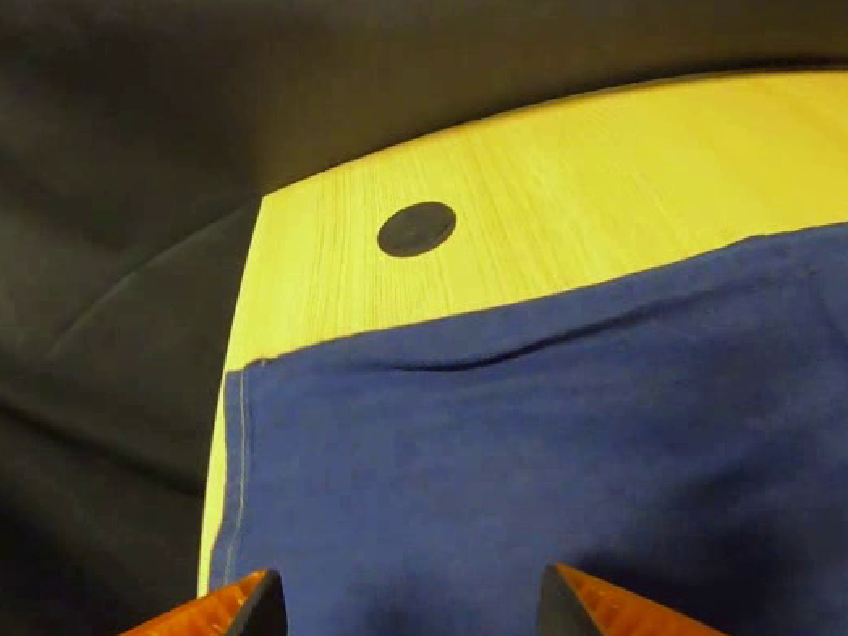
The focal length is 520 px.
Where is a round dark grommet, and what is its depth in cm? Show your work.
Pixel: (416, 228)
Endpoints: (377, 245), (456, 213)
Size in pixels = sqrt((456 - 377)^2 + (245 - 213)^2) = 85 px
Physical size: about 5.4 cm
Depth = focal length * physical size / size in pixels = 520 * 5.4 / 85 = 33.0 cm
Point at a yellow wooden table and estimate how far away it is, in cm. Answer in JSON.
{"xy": [662, 172], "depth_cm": 27.1}
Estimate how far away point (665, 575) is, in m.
0.144
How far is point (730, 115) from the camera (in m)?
0.284
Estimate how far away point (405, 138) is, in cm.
36.8
